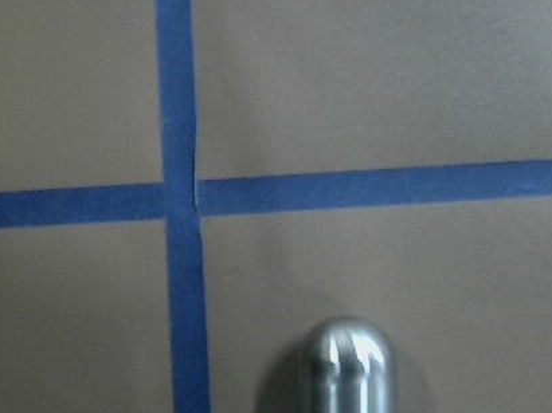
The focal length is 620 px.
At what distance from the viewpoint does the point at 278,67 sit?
6.65 inches

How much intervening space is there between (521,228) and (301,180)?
6.0cm

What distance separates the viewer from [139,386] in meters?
0.168

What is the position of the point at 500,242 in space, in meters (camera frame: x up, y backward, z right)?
(-0.010, -0.166, 0.060)

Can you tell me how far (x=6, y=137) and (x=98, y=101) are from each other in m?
0.027

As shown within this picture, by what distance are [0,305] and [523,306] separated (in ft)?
0.457

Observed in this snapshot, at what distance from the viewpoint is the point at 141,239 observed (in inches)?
6.65

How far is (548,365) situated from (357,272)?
5.6 centimetres

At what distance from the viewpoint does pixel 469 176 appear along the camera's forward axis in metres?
0.167

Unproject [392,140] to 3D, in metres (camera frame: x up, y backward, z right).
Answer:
(0.018, -0.167, 0.032)

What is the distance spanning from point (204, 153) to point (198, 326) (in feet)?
0.152

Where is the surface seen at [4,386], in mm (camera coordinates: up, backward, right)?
(-48, -169, -72)

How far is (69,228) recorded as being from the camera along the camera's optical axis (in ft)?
0.557

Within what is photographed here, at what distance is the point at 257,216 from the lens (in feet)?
0.552

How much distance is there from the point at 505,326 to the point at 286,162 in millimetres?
73

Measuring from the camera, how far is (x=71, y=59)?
171 mm

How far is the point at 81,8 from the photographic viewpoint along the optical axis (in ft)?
0.562

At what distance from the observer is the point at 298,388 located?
163 mm
